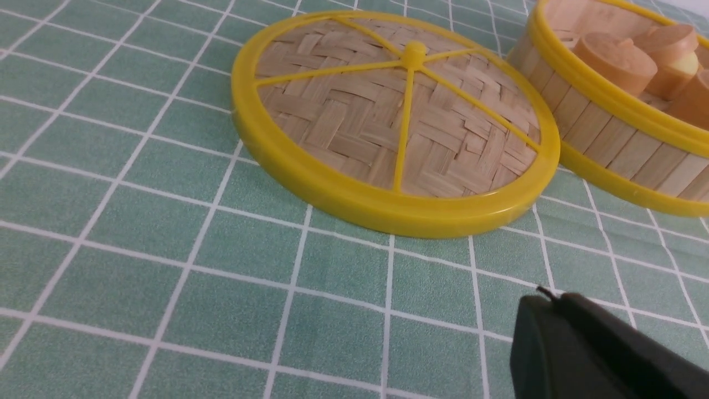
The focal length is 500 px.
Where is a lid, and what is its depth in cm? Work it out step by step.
Pixel: (402, 110)
Endpoints: (233, 71), (550, 176)
Size in pixels = √((550 - 233)² + (176 - 71)²) = 334 px
Real size ≈ 20.3 cm
Distance = focal length × real size / size in pixels = 500 × 20.3 / 334 = 30.4 cm
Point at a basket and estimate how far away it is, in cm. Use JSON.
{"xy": [633, 150], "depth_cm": 33.4}
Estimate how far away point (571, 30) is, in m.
0.465
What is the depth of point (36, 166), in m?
0.238
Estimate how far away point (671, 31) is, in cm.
42.8
